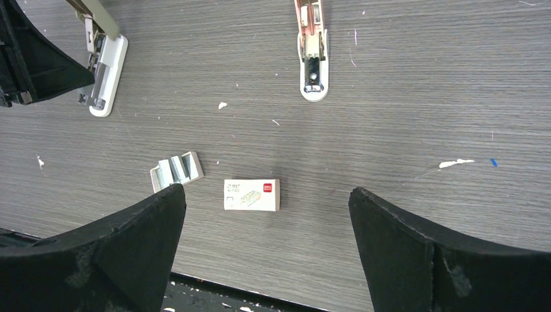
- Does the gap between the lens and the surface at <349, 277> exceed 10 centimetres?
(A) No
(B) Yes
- (B) Yes
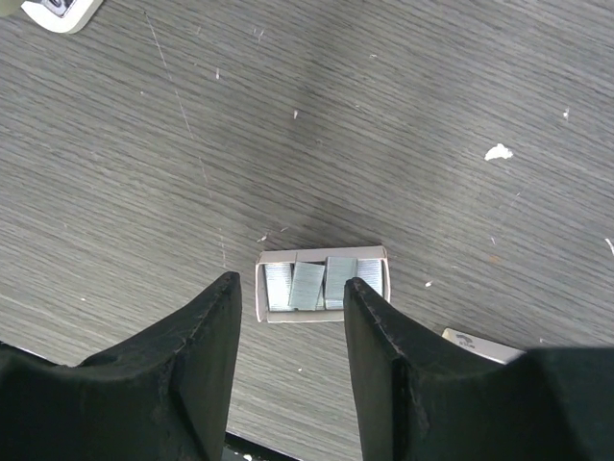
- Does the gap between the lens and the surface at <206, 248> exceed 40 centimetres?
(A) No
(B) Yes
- (A) No
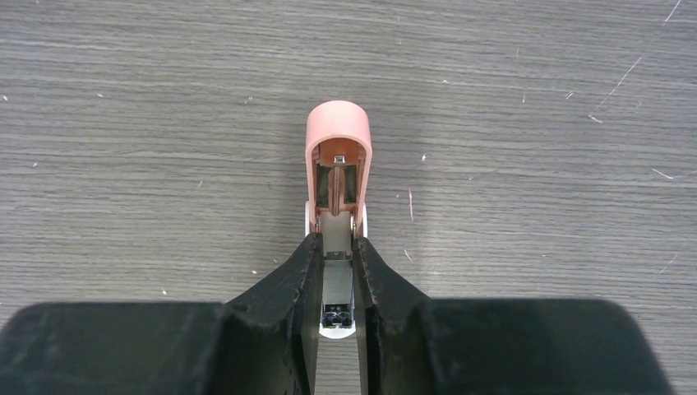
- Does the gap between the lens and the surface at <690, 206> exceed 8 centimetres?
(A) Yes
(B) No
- (A) Yes
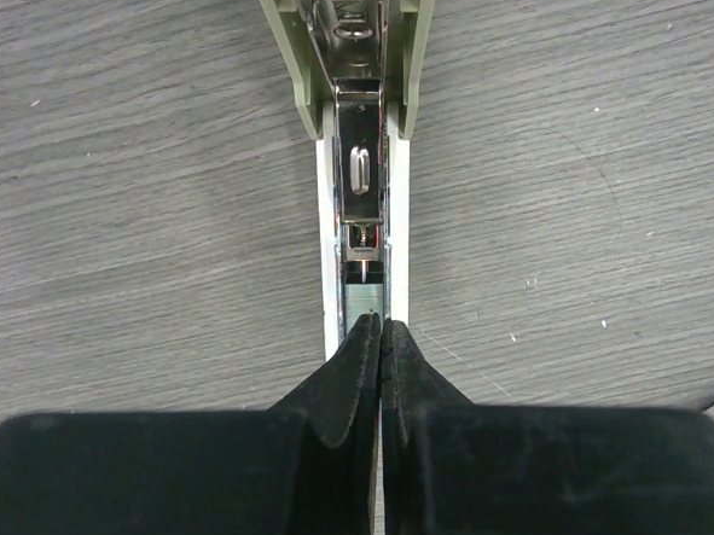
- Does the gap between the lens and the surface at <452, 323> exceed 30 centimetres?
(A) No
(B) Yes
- (A) No
